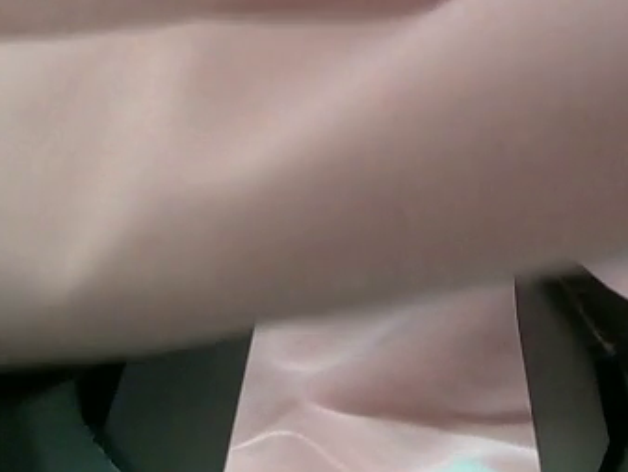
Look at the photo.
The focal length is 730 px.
Between point (x=58, y=428) and point (x=186, y=458), what's closest to the camera?
point (x=58, y=428)
Estimate the true distance between point (x=489, y=106) and point (x=229, y=210).
3.4 cm
nearer the camera? point (x=162, y=352) or point (x=627, y=10)
point (x=627, y=10)
Point (x=627, y=10) to point (x=58, y=428), how far?
7.3 cm
What is the Euclidean distance between point (x=186, y=458) and point (x=387, y=67)?
6.4 cm
